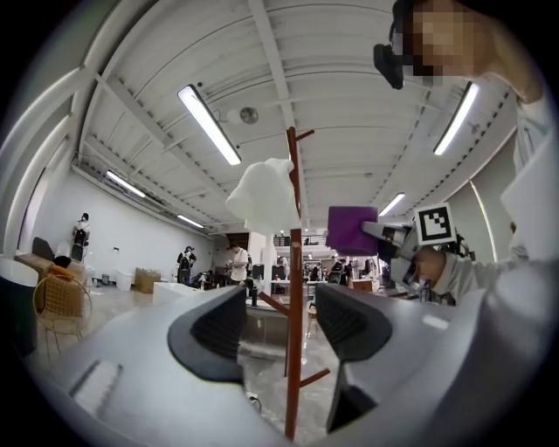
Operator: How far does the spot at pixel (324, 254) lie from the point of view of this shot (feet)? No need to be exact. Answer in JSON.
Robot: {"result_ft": 15}
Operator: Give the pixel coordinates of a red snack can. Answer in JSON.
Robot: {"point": null}
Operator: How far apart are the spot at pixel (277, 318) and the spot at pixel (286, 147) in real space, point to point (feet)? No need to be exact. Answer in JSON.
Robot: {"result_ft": 8}
